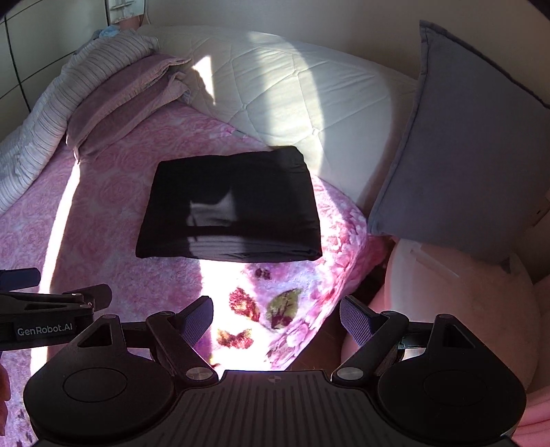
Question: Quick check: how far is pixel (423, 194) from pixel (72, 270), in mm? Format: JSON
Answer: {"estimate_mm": 716}

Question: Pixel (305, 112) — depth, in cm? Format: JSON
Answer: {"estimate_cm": 50.4}

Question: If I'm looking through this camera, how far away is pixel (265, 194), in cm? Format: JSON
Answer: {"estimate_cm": 49.4}

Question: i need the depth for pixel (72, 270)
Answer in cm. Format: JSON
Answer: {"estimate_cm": 41.7}

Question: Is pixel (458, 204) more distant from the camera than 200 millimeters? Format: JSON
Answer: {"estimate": true}

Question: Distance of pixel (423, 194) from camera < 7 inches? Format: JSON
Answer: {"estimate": false}

